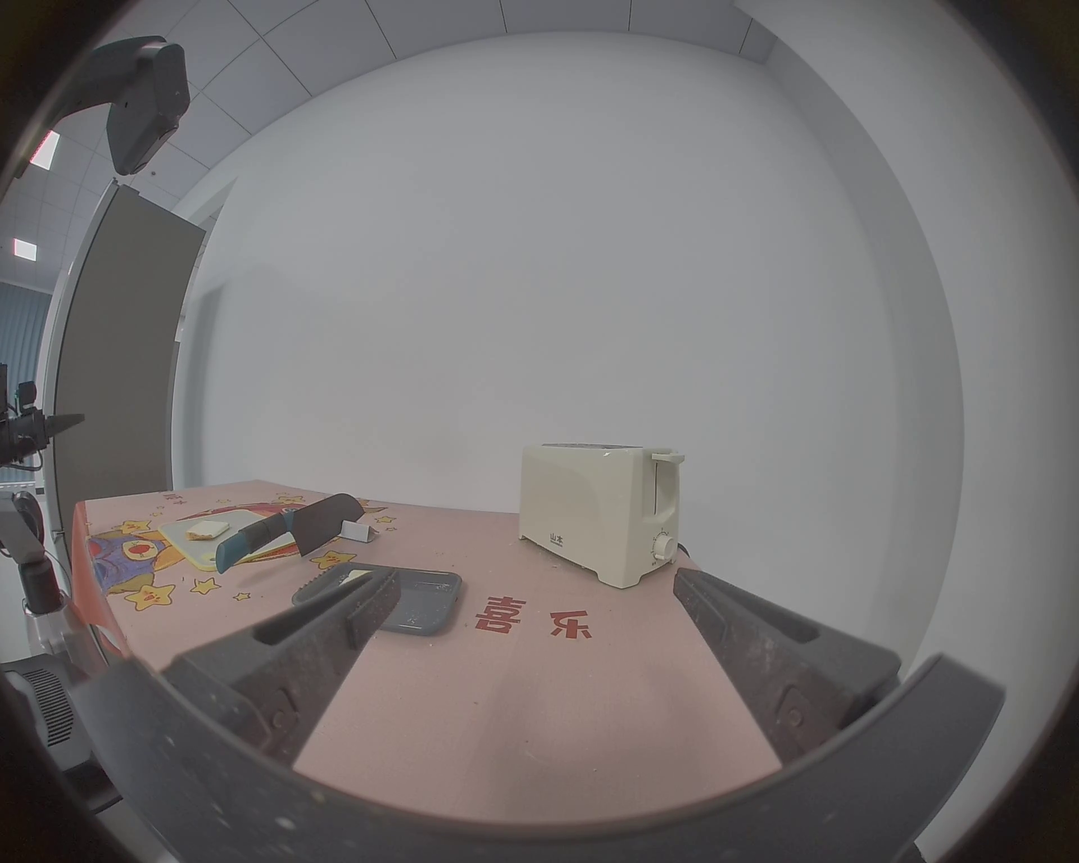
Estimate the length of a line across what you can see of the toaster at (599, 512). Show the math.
Actual size ≈ 15.7 cm
Endpoints: (595, 572), (604, 444)
Size in pixels = sqrt((604 - 595)^2 + (572 - 444)^2) = 128 px
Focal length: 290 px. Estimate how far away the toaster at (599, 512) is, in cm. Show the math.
Depth = focal length * actual size / size in pixels = 290 * 15.7 / 128 = 35.6 cm
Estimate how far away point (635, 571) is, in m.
0.315
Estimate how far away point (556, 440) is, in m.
0.643
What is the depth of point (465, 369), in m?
0.672
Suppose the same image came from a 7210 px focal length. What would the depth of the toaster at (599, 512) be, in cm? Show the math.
Depth = focal length * actual size / size in pixels = 7210 * 15.7 / 128 = 884.4 cm
